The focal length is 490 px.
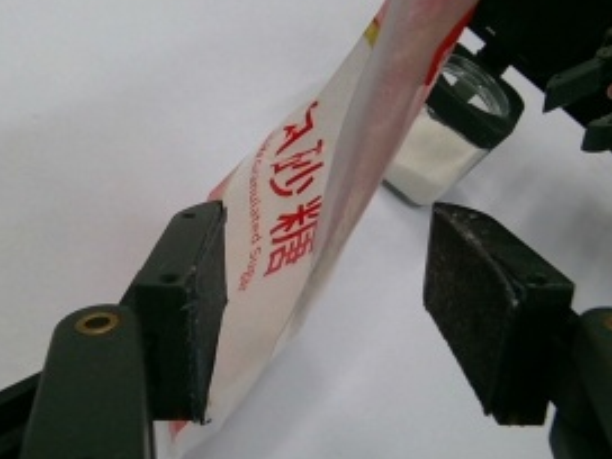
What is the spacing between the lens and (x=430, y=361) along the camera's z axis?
0.935 ft

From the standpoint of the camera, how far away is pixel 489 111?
1.042ft

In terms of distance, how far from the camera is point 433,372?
0.925ft

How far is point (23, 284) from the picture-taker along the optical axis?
199mm

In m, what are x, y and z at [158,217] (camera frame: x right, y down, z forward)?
(-0.076, -0.006, 0.249)

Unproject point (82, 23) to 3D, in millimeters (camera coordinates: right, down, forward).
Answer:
(-142, -130, 301)

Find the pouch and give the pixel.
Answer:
(309, 214)

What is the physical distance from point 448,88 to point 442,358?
15.9cm

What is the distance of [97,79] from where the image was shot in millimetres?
281

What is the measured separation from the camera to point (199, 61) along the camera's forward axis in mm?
333

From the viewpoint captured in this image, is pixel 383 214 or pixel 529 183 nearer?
pixel 383 214

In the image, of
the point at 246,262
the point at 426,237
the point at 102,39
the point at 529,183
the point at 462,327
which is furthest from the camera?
the point at 529,183

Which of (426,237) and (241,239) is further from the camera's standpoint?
(426,237)

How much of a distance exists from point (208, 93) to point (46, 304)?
0.18m

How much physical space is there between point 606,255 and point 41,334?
1.473 ft

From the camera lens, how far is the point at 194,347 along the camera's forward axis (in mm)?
79

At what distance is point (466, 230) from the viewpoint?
0.09 m

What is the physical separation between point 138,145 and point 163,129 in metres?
0.02
